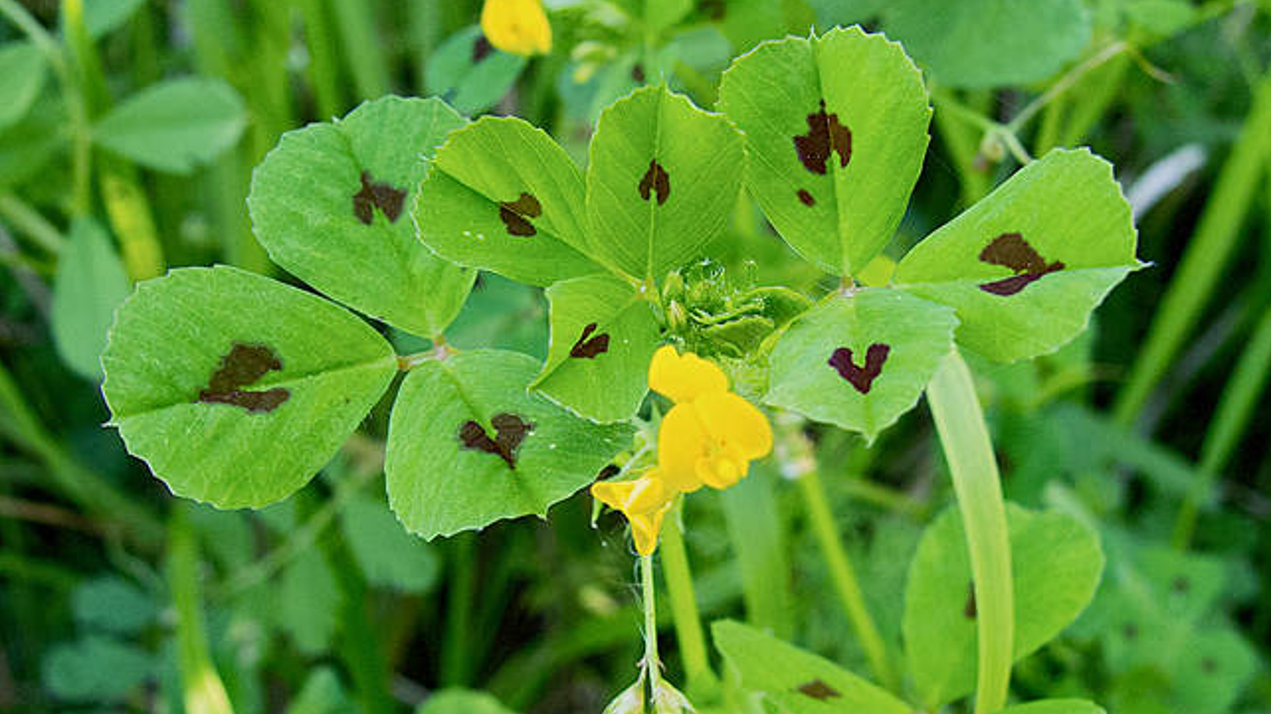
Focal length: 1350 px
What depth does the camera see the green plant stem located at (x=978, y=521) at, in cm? 11.5 centimeters.
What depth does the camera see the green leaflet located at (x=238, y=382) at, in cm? 10.2 centimeters.
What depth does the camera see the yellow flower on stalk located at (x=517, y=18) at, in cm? 12.5 centimeters.
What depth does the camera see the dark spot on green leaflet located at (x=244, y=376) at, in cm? 10.2 centimeters.
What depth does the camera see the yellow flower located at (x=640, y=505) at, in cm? 9.0 centimeters.
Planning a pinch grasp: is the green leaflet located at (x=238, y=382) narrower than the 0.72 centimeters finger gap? Nope.
